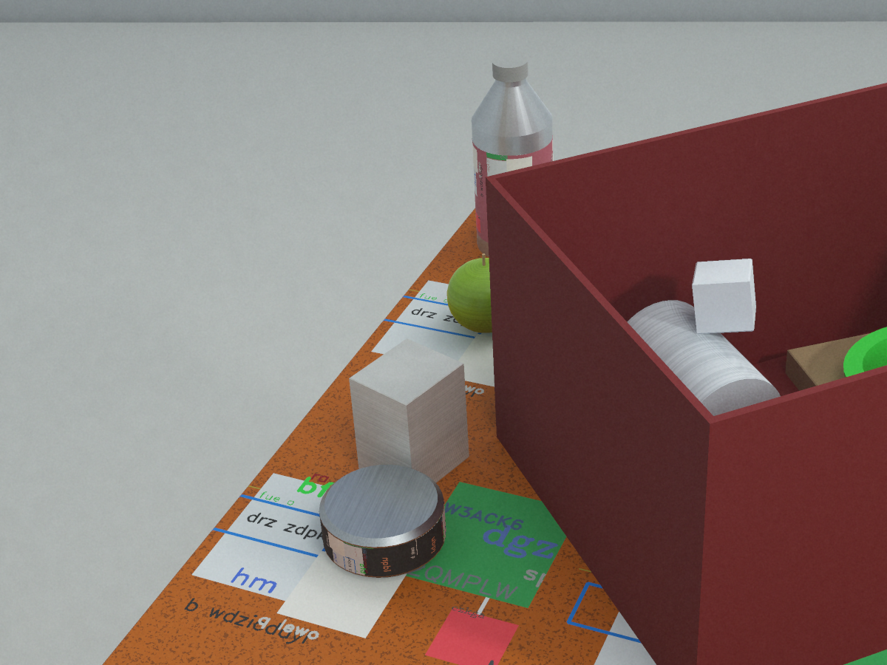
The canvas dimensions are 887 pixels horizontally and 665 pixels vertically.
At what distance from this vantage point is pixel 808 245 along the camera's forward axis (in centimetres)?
115.4

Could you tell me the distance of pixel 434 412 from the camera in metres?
1.07

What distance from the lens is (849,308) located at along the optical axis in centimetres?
120.5

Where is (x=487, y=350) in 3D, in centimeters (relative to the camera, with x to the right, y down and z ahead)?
(3.6, 1.5, 123.8)

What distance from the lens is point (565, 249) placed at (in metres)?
1.07

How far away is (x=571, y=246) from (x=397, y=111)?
248.9 cm

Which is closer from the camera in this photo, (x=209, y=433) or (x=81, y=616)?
(x=81, y=616)

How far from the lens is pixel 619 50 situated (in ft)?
12.22

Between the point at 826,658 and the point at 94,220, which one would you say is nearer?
the point at 826,658

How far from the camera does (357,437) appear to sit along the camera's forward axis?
1098 mm

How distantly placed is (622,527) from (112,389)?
1.84 m

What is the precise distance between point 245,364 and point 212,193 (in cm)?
65.2

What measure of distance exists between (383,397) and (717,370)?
227 mm

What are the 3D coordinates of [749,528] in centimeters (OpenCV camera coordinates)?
(16.8, 10.8, 83.9)

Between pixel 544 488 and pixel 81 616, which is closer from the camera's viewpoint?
pixel 544 488

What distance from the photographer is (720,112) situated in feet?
11.21

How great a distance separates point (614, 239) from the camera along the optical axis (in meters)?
1.08
